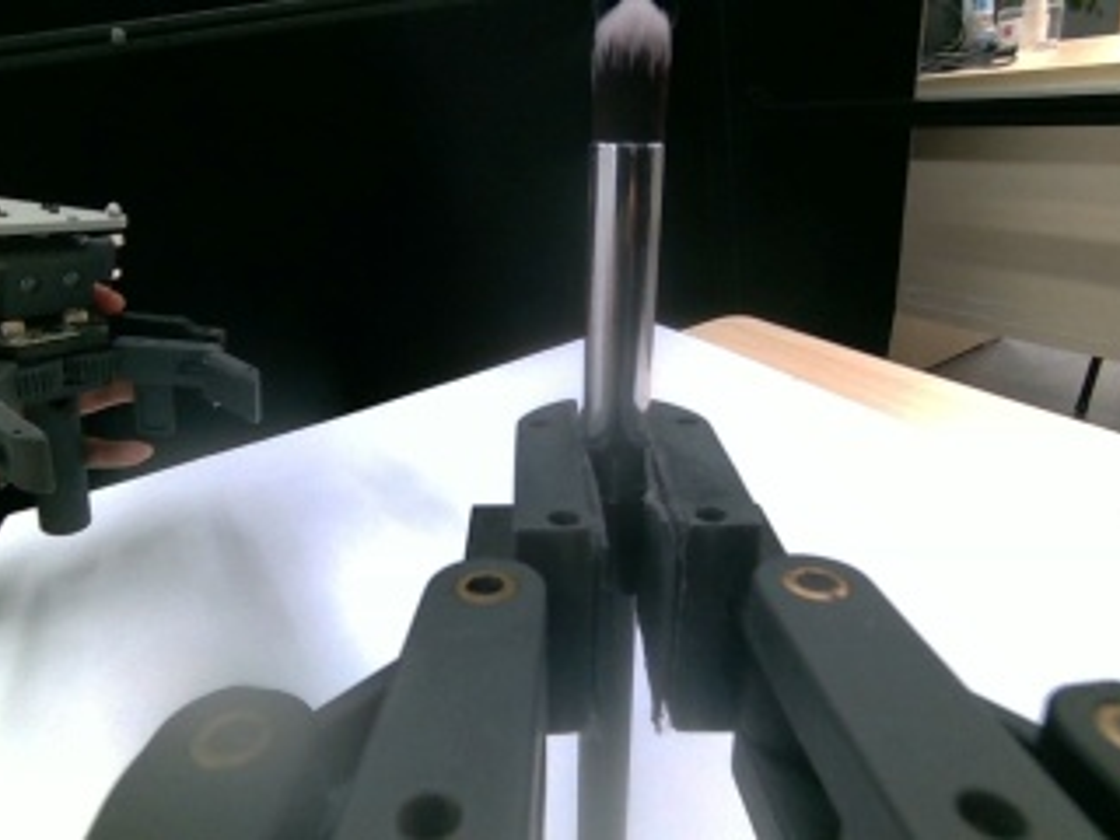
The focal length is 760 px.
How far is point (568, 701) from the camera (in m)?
0.081
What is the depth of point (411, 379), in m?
1.429
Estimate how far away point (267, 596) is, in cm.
37.2
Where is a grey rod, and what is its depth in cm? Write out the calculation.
Location: (628, 162)
Edges: (617, 443), (628, 146)
Size in pixels = sqrt((628 - 617)^2 + (443 - 146)^2) = 297 px
True size: about 3.4 cm
Distance from the camera = focal length * true size / size in pixels = 760 * 3.4 / 297 = 8.7 cm
